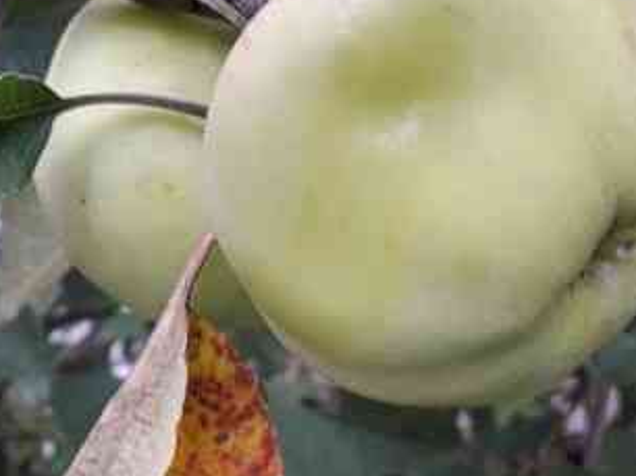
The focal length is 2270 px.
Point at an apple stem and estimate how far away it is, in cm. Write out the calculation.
Position in the image: (134, 102)
Edges: (61, 100), (206, 109)
Apparent span = sqrt((206 - 61)^2 + (109 - 100)^2) = 145 px
True span: about 2.3 cm
Distance from the camera = focal length * true span / apparent span = 2270 * 2.3 / 145 = 36.0 cm
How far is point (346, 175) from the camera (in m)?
0.29
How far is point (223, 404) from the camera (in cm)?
34.1
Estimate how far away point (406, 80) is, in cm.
29.4
